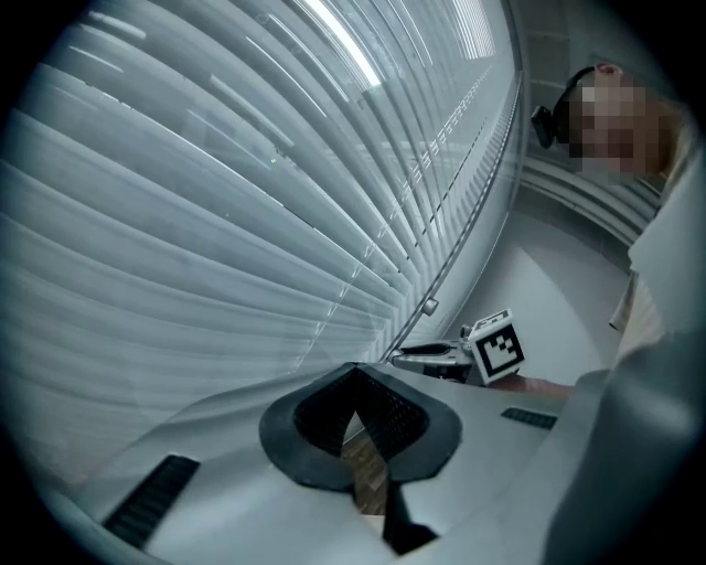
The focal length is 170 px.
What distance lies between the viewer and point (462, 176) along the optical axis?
0.232 meters

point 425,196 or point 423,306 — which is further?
point 423,306

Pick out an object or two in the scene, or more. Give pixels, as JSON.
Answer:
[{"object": "blinds", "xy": [221, 222]}]

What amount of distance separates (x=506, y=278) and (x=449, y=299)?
980mm

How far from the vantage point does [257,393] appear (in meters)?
0.144

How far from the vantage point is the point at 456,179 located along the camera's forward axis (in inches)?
8.70

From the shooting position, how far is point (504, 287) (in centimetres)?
107.4

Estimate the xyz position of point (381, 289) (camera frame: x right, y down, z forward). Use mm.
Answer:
(37, 9, 217)

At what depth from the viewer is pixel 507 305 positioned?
1.044 m

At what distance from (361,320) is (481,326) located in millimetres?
170

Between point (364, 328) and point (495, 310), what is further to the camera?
point (495, 310)

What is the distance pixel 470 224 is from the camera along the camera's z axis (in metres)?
0.276

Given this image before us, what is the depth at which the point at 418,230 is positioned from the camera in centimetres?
21.0

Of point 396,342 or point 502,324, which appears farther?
point 396,342

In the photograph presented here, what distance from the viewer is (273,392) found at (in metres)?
0.160

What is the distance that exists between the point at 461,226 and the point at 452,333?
1.233 metres

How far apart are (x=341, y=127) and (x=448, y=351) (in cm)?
29.4

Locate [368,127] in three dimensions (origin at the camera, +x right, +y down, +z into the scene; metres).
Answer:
(0.011, -0.114, 0.096)
